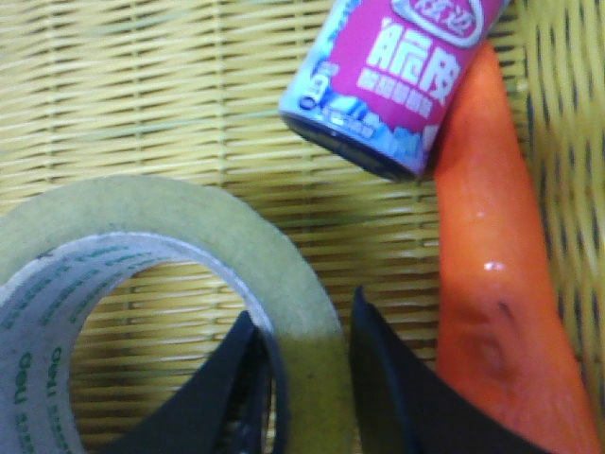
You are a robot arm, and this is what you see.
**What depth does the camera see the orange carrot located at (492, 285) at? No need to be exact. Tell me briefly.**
Approximately 12 cm.

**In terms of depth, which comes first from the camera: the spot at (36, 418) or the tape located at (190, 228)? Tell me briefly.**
The tape located at (190, 228).

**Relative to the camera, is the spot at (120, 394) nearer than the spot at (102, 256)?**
No.

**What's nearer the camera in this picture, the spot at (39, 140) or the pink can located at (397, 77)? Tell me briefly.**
The pink can located at (397, 77), I think.

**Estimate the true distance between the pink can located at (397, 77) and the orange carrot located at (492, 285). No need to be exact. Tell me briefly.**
Best guess: 6 cm.

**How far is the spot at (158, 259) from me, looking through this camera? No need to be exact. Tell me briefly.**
14 cm, roughly.

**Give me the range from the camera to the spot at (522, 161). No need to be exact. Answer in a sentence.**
The depth is 14 cm.

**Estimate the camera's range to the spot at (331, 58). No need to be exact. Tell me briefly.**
About 13 cm from the camera.

